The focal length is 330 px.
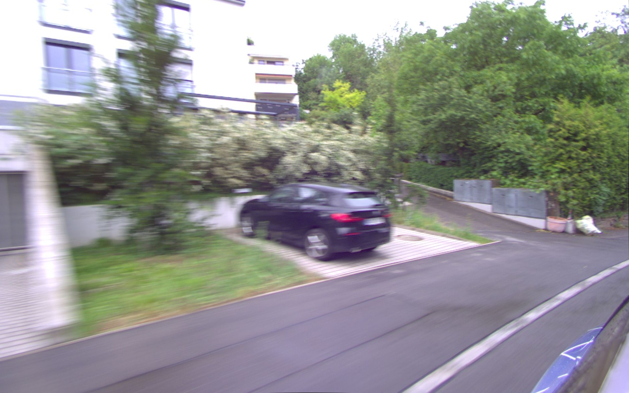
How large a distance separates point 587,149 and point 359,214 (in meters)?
10.5

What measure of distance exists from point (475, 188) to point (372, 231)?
1129 centimetres

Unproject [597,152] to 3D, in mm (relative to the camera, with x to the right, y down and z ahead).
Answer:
(10155, -1377, 11487)

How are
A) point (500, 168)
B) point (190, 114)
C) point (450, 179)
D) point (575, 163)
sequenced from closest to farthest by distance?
point (190, 114)
point (575, 163)
point (500, 168)
point (450, 179)

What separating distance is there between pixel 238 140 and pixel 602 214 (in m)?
13.9

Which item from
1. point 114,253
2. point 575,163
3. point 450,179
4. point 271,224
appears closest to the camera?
point 114,253

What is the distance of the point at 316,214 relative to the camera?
20.7 ft

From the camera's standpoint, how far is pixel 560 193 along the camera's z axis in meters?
11.6

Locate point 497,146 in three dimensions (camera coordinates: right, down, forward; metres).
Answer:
(8.72, -2.05, 15.11)

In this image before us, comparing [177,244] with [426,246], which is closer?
[177,244]

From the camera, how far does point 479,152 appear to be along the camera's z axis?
15837 millimetres

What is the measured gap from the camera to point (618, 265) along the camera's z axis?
6585mm

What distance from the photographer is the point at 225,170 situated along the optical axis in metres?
9.39

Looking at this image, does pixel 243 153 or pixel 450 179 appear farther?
pixel 450 179

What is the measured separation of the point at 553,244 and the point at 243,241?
27.0 ft

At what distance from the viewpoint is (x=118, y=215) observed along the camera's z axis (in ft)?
22.8

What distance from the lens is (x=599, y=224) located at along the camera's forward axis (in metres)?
12.5

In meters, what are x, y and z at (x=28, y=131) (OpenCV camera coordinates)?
(-6.01, -1.25, 6.92)

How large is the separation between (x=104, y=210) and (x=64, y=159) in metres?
1.88

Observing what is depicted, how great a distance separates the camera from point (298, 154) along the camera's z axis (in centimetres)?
1055

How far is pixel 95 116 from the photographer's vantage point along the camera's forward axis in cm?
661

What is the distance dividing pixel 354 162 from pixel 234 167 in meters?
5.19

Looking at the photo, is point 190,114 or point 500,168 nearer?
point 190,114
